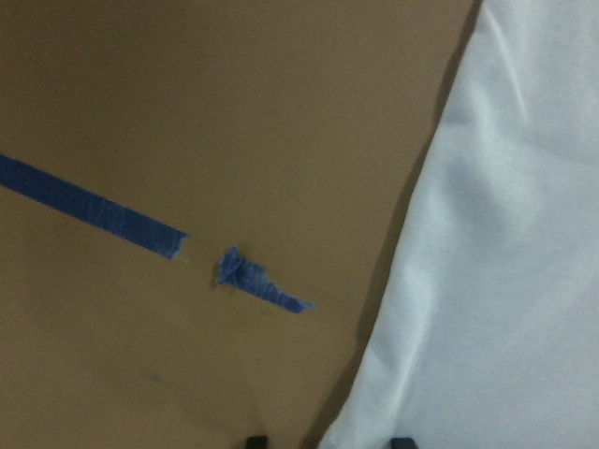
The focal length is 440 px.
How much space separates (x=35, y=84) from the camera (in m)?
0.146

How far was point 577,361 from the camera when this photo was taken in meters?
0.152

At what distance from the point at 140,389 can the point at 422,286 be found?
0.104 m

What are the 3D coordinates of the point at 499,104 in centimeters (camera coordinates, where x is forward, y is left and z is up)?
(14.9, -6.8, 4.2)

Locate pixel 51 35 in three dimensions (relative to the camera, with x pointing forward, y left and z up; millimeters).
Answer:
(146, 83, 65)

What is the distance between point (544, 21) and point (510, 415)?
138 millimetres

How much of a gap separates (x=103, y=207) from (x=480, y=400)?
0.481 ft

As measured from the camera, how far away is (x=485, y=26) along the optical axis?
148 mm

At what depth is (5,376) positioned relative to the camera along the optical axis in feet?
0.494

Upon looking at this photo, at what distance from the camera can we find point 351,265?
15.0 centimetres

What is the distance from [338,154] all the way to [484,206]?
0.053m

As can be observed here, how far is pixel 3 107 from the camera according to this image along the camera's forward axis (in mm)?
146

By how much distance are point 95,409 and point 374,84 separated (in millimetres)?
148

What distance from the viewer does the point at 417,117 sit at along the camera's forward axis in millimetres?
148

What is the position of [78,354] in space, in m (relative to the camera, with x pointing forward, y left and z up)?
(0.150, 0.077, -0.044)

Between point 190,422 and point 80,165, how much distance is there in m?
0.096

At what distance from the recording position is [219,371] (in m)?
0.151

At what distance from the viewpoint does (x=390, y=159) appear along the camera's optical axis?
148 mm
